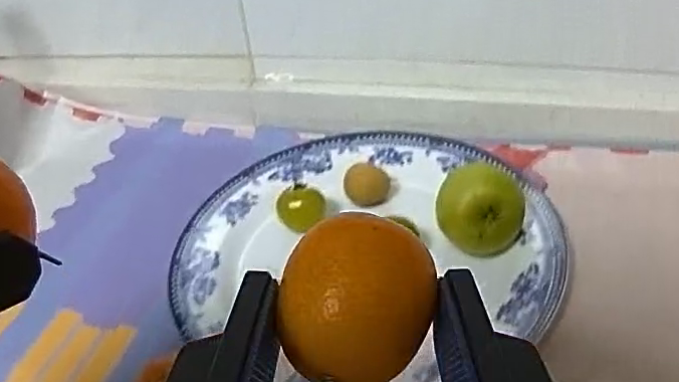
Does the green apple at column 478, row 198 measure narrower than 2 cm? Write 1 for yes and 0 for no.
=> 0
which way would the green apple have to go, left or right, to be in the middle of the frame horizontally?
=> left
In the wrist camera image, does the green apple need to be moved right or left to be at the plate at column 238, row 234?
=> left
